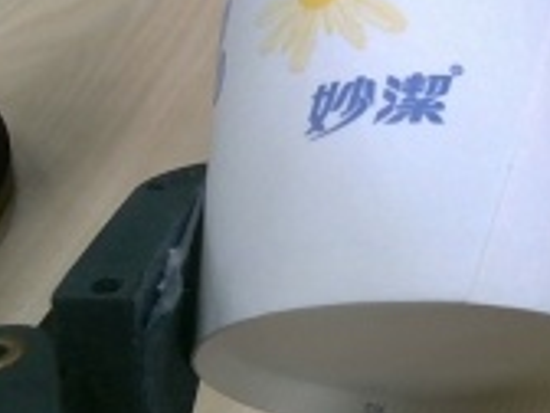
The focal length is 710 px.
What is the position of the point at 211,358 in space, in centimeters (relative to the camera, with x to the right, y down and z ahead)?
(-0.7, 1.6, 7.9)

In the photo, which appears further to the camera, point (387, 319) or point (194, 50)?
point (194, 50)

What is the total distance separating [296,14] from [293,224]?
0.91 inches

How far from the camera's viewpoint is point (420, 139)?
6.3cm

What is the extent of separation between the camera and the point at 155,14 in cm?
31.0

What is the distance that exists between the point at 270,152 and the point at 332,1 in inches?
0.66

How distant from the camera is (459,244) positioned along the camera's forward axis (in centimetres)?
5.9

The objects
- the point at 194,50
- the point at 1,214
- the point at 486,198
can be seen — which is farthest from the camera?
the point at 194,50

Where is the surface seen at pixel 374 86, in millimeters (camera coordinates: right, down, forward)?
(9, -11, 66)

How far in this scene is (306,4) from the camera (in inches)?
2.87

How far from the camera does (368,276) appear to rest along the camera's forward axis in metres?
0.060

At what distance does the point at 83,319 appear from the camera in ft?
0.222

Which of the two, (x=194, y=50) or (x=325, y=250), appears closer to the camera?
(x=325, y=250)

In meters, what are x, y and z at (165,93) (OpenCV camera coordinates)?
(-0.041, -0.043, 0.274)

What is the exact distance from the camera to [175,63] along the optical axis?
11.32 inches

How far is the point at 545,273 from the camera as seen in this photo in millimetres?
59

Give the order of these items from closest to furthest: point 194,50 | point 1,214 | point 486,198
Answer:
point 486,198 → point 1,214 → point 194,50

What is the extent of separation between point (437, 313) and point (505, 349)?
0.48 inches

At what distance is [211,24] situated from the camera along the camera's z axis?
0.313 meters

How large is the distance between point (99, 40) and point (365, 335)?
24.8 cm

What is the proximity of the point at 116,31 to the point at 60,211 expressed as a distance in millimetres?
104
